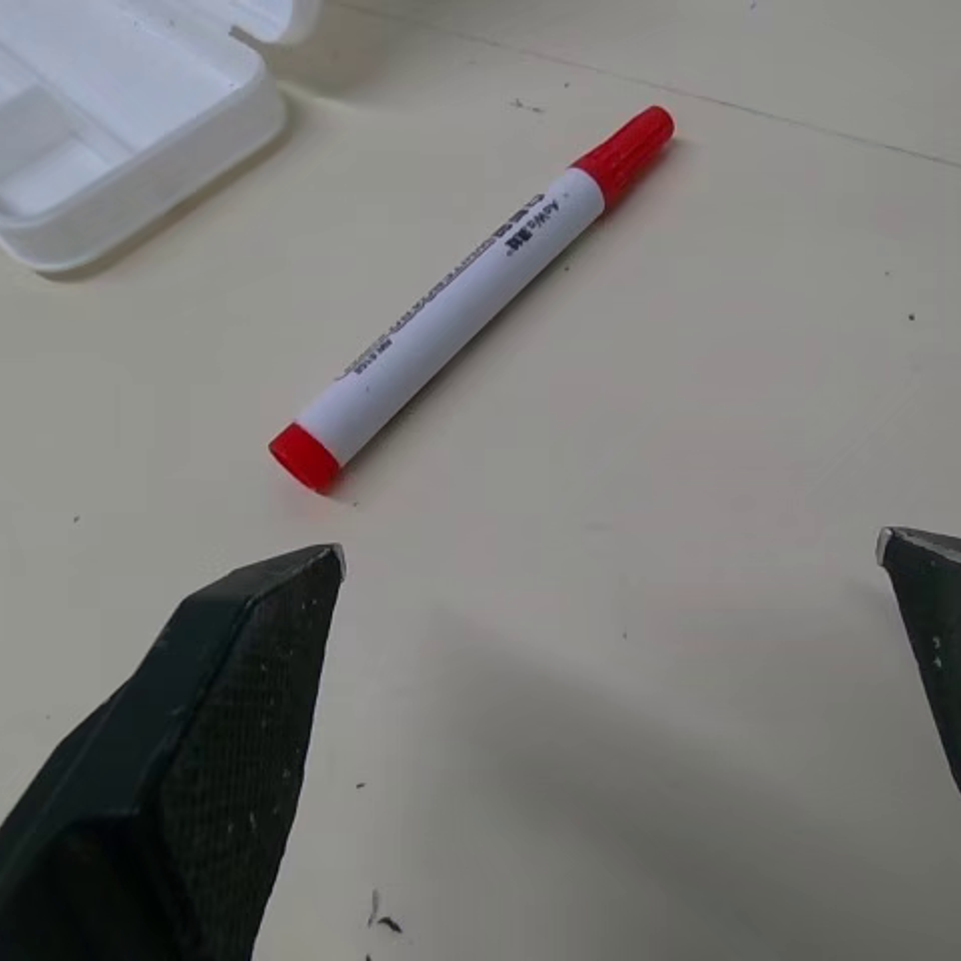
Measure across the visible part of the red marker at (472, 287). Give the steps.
True size ~ 1.4 cm
Edges: (455, 269), (499, 314)
Size in the image = sqrt((499 - 455)**2 + (314 - 269)**2) = 63 px
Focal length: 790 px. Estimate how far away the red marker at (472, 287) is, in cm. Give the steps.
Depth = focal length * true size / size in the image = 790 * 1.4 / 63 = 17.6 cm
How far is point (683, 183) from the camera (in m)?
0.205
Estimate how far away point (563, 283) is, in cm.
19.1
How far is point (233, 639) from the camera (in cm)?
6.9
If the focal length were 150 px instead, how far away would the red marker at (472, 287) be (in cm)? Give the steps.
Depth = focal length * true size / size in the image = 150 * 1.4 / 63 = 3.3 cm
